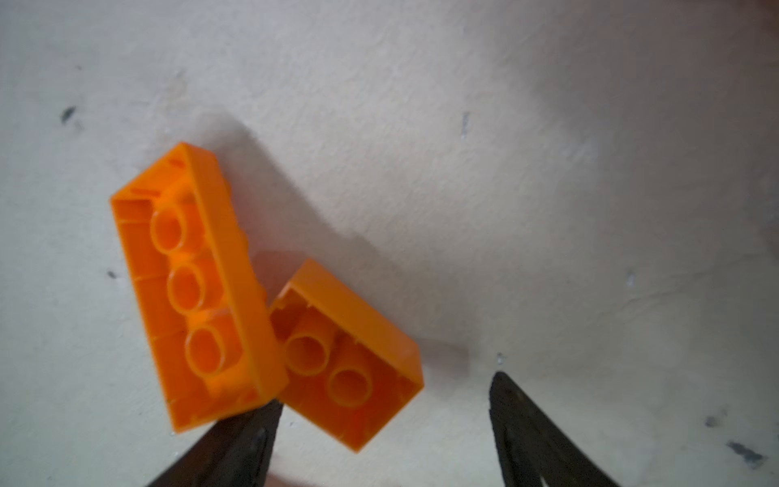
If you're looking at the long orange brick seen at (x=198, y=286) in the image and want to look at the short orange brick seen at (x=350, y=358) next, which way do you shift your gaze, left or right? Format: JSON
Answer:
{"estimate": "right"}
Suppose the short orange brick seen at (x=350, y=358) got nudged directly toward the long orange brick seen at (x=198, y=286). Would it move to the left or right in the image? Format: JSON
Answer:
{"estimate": "left"}
